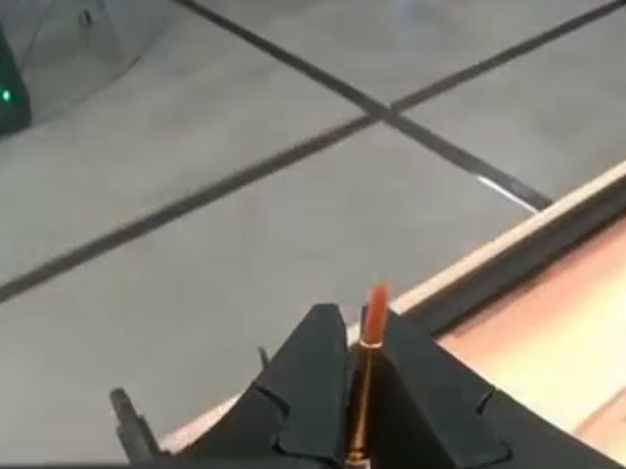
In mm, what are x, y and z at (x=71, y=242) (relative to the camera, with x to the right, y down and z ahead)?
(-730, 25, 1963)

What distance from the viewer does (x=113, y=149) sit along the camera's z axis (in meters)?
2.347

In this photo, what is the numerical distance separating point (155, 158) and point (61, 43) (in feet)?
4.243

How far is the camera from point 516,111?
220.5 centimetres

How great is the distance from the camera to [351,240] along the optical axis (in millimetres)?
1808

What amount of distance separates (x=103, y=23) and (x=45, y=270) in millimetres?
1716

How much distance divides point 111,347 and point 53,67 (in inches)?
72.12

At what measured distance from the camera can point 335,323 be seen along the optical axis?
0.097m

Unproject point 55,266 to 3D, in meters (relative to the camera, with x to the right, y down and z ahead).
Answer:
(-0.752, 0.094, 1.895)

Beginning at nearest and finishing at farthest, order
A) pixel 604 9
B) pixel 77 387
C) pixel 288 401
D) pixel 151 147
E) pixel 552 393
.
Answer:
1. pixel 288 401
2. pixel 552 393
3. pixel 77 387
4. pixel 151 147
5. pixel 604 9

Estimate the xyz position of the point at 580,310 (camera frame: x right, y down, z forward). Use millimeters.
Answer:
(176, 50, 430)

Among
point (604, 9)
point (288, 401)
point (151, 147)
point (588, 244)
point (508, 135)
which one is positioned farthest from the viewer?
point (604, 9)

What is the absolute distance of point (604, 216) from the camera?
0.489 metres

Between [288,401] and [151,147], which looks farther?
[151,147]

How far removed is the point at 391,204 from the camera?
1.913 m

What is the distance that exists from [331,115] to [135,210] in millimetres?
775

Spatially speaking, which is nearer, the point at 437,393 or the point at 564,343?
the point at 437,393

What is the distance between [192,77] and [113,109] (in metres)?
0.355

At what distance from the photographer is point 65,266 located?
6.188 ft

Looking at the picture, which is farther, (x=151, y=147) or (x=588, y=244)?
(x=151, y=147)

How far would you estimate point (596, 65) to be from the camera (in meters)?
2.389

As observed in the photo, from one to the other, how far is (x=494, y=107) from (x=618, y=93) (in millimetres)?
421

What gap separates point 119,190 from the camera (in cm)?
214.8
